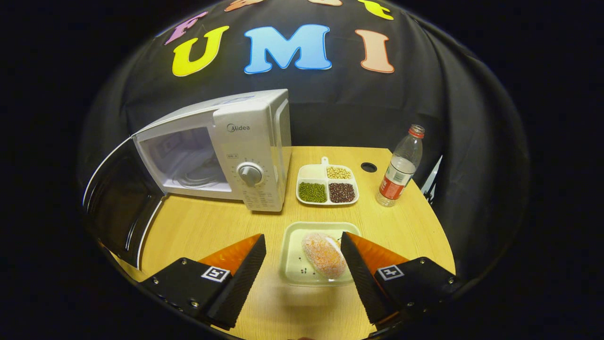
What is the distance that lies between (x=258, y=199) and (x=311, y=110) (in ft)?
1.436

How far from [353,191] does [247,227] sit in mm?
273

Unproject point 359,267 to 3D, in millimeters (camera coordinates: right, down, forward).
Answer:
(41, 77, 81)

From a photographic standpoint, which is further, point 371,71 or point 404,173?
point 371,71

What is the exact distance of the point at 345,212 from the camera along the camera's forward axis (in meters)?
0.325

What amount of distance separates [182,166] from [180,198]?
0.404ft

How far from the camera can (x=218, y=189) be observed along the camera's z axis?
1.030 ft

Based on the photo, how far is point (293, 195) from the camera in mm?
371

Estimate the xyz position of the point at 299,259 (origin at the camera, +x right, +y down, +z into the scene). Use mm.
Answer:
(-5, 180, 235)

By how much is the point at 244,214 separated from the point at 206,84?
59.9cm

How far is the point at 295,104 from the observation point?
0.523 metres

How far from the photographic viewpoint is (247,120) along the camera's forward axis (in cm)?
17.3

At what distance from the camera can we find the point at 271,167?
23.1 centimetres

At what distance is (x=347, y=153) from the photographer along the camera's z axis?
524 mm

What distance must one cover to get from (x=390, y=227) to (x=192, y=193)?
50.2cm

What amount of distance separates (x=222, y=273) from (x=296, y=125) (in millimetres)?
585

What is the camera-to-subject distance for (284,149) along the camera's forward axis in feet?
1.117

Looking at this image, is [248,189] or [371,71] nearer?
[248,189]

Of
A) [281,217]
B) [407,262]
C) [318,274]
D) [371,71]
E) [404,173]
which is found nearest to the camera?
[407,262]

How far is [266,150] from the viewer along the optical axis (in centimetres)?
20.9

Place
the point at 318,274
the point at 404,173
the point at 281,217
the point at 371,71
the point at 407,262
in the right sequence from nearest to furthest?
the point at 407,262
the point at 318,274
the point at 404,173
the point at 281,217
the point at 371,71

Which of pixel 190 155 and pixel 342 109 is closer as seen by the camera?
pixel 190 155

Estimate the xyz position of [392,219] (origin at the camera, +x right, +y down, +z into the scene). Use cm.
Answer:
(21.4, 12.6, 29.2)
